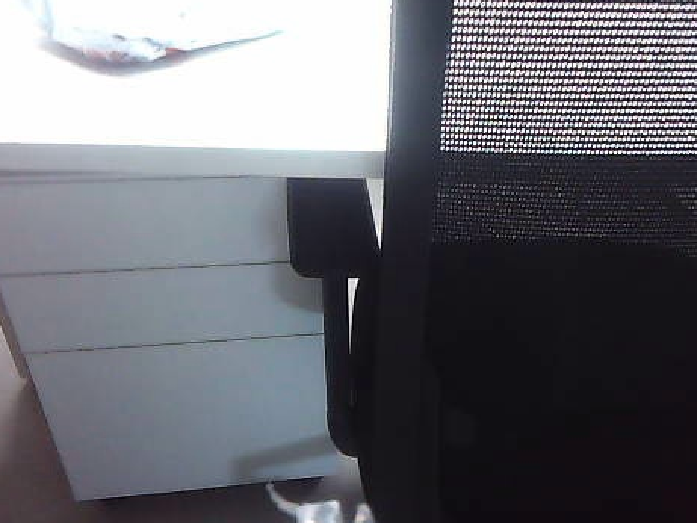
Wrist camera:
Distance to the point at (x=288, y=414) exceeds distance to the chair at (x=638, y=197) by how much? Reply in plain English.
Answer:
Approximately 597 mm.
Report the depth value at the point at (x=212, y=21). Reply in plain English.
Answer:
I'd say 688 mm.
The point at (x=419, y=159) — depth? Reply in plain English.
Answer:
429 mm.
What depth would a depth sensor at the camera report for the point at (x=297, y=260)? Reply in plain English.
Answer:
Roughly 619 mm.
